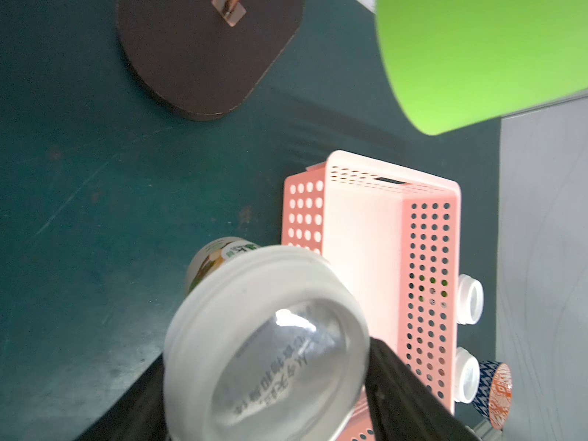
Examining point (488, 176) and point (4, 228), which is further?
point (488, 176)

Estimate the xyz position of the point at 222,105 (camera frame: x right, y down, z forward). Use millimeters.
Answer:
(-67, -101, 223)

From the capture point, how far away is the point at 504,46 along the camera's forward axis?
86 millimetres

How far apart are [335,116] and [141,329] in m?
0.31

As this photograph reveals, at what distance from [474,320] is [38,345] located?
52.0cm

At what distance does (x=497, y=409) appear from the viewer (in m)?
0.54

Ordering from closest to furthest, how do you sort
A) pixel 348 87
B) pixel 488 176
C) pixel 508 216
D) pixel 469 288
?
pixel 348 87 → pixel 469 288 → pixel 488 176 → pixel 508 216

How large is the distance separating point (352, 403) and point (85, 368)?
0.21 meters

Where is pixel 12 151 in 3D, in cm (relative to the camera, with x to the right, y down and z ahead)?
(-19.5, -4.4, 15.6)

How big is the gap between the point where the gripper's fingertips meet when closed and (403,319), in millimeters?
373

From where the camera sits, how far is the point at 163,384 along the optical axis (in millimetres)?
72

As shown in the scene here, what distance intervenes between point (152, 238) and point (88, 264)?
48mm

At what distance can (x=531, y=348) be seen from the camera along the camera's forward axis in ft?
2.12

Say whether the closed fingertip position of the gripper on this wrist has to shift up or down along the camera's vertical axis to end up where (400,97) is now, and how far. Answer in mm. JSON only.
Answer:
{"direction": "up", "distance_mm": 98}

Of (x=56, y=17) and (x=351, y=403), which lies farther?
(x=56, y=17)

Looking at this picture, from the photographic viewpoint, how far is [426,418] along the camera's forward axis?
0.07m

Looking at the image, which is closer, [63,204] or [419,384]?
[419,384]

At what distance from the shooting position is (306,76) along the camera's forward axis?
298 mm

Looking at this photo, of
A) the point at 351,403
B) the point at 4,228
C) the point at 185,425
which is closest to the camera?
the point at 185,425

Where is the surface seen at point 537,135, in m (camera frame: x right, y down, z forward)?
(0.593, -0.197, 0.638)

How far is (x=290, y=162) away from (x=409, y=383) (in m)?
0.24

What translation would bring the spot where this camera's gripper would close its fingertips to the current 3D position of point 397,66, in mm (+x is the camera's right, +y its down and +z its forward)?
(48, -106, 5)

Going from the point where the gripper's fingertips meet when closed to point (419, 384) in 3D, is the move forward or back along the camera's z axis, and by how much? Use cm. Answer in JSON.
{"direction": "back", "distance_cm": 2.2}

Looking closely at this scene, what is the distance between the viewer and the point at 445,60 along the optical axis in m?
0.09

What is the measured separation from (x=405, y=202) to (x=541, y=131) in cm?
50.9

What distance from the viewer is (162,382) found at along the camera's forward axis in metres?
0.07

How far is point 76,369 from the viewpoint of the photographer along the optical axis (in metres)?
0.18
